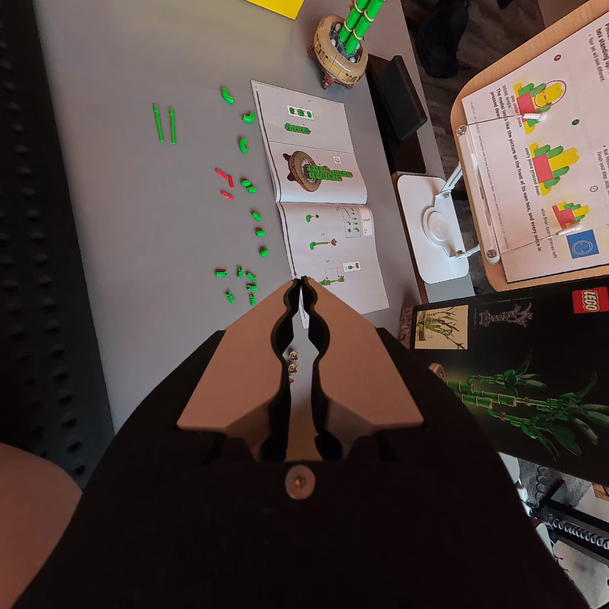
less depth (the point at (142, 166) vs the open instruction booklet near (316, 184)):
the point at (142, 166)
closer one (the point at (450, 229), the point at (72, 103)):
the point at (72, 103)
distance the black set box near (514, 362) to the open instruction booklet near (316, 184):
36.1cm
